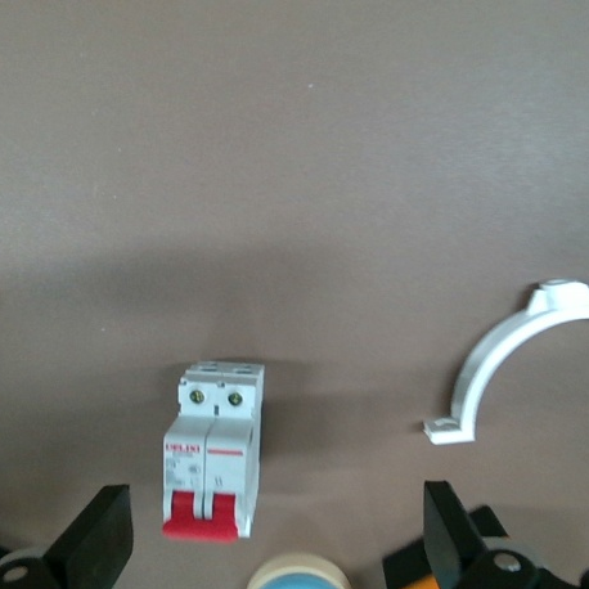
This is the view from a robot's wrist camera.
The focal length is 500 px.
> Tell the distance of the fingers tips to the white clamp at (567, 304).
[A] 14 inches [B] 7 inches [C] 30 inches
[B] 7 inches
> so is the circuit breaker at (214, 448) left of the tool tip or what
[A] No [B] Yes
[B] Yes
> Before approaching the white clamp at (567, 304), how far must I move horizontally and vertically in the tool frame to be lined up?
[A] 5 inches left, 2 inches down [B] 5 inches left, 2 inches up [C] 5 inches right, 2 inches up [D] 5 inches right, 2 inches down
[C] 5 inches right, 2 inches up
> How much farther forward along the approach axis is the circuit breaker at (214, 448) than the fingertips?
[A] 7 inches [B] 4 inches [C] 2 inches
[C] 2 inches
